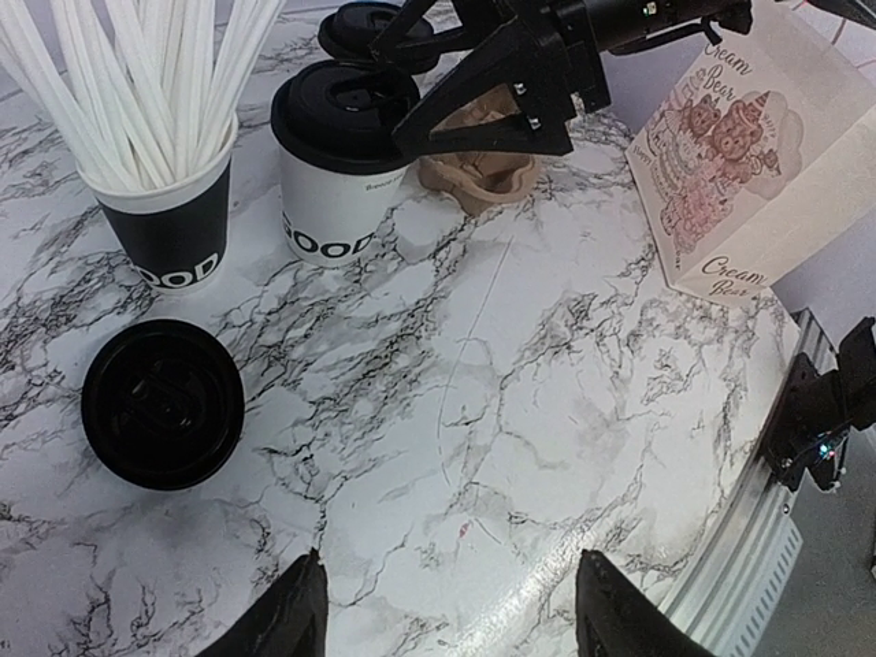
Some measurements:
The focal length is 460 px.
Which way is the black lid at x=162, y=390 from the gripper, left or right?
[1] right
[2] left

[2]

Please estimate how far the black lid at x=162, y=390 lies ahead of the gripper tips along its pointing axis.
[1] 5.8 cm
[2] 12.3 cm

[2]

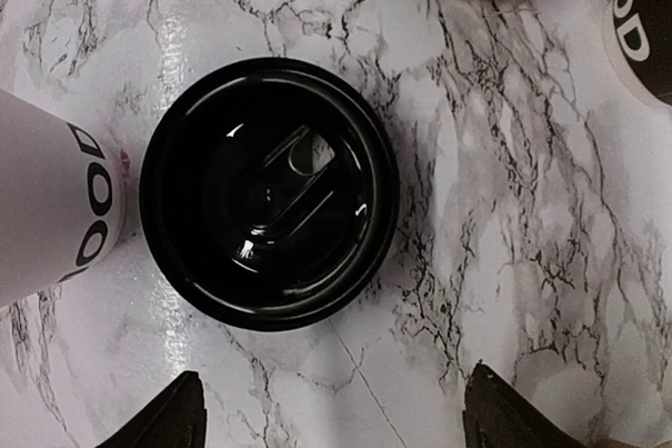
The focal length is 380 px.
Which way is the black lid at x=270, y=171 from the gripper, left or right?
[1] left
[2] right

[1]

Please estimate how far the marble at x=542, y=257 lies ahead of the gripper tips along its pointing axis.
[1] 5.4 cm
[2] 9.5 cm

[1]

